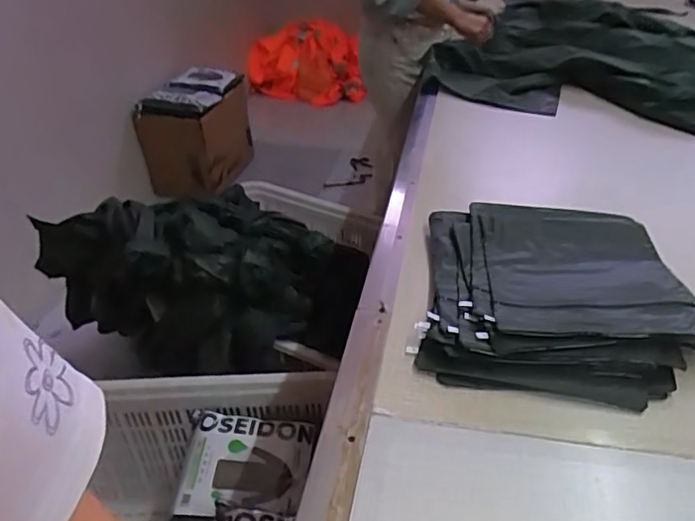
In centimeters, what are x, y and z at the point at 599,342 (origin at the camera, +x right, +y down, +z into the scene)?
(29.5, 9.6, 62.6)

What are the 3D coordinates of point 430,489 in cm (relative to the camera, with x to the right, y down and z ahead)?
(8.3, 22.7, 54.3)

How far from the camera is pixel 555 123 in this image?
1.340 metres

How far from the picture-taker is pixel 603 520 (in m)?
0.505

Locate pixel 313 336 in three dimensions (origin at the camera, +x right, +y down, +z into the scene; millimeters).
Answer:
(-73, 167, 1228)

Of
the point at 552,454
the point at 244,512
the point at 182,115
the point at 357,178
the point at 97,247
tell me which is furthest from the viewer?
the point at 357,178

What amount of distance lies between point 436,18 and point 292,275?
0.752 meters

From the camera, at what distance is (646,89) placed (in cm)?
133.5

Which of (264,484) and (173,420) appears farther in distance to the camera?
(173,420)

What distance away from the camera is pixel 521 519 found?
0.512 meters

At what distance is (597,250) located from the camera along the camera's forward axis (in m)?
0.804

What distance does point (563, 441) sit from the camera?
0.577 metres

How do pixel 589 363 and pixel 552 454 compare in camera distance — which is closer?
pixel 552 454

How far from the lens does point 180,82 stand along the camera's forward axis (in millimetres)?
2358

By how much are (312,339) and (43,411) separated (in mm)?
958

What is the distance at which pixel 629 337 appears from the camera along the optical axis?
63.0cm

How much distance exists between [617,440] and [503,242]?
35.1 centimetres

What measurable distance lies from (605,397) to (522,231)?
1.069ft

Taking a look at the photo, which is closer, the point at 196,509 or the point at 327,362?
the point at 196,509

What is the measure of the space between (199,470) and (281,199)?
908 millimetres

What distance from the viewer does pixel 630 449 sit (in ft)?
1.861

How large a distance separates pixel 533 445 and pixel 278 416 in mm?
731

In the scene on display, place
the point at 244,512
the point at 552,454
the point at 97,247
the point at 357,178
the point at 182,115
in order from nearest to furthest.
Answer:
the point at 552,454 → the point at 244,512 → the point at 97,247 → the point at 182,115 → the point at 357,178
